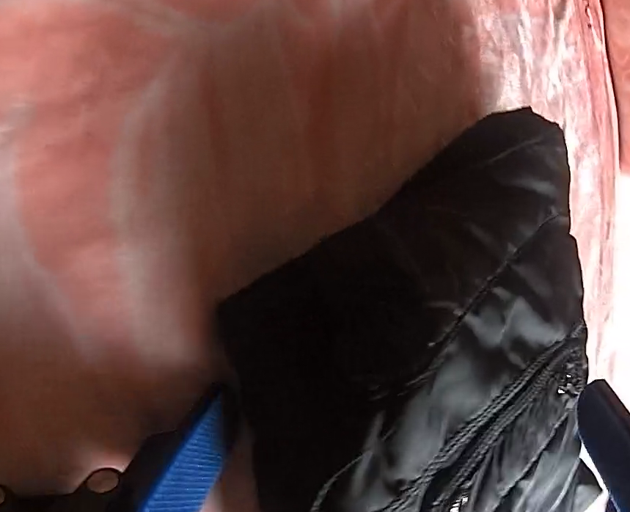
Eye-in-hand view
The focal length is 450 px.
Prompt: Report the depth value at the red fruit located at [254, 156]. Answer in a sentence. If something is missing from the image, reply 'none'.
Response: none

